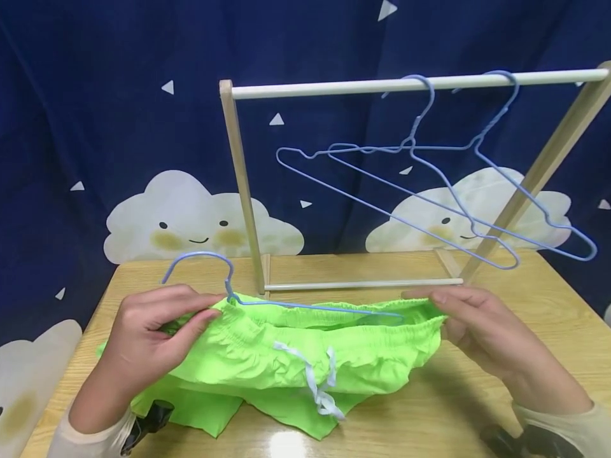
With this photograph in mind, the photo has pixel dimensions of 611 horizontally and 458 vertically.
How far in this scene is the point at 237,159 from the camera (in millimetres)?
390

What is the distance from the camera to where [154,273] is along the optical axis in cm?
66.1

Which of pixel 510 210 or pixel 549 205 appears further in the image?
pixel 549 205

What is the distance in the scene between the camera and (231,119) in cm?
34.7

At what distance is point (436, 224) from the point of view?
687 millimetres

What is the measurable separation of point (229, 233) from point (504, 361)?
509 mm

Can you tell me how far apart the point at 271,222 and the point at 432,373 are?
42.0cm

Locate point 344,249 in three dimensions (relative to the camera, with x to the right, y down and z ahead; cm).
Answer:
(8.7, 5.3, 71.8)

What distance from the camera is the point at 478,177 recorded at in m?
0.611

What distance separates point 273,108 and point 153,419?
1.596 ft

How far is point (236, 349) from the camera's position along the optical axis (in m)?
0.327

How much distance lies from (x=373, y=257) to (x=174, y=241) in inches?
18.24

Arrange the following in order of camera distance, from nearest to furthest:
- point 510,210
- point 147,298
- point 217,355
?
1. point 147,298
2. point 217,355
3. point 510,210

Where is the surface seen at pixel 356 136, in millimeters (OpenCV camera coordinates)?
(81, -167, 506)

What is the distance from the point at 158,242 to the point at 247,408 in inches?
16.56

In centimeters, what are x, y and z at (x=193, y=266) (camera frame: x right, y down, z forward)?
(-26.9, 9.9, 70.9)

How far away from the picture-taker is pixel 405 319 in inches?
15.37

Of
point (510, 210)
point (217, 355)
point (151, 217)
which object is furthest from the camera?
point (151, 217)

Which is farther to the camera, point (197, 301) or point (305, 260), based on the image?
point (305, 260)

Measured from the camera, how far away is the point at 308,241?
0.701 m

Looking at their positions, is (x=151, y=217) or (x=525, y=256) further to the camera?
(x=525, y=256)

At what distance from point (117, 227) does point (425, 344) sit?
601 mm

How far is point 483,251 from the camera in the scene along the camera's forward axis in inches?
23.85
